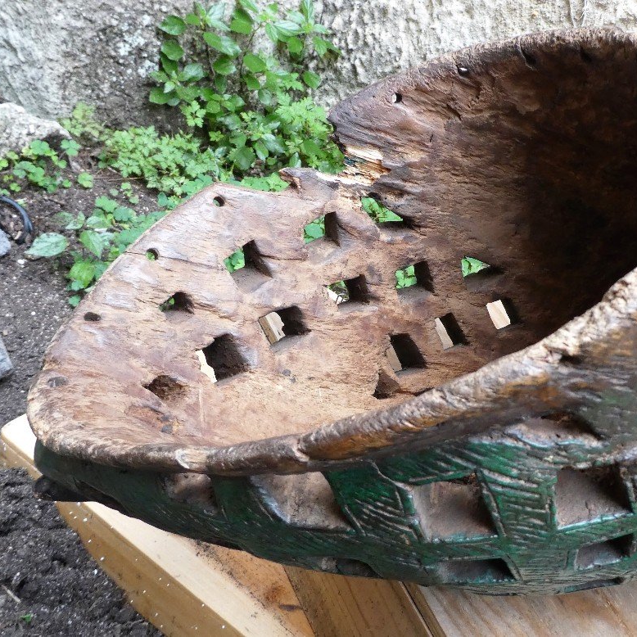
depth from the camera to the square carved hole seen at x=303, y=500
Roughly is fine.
~0.41 m
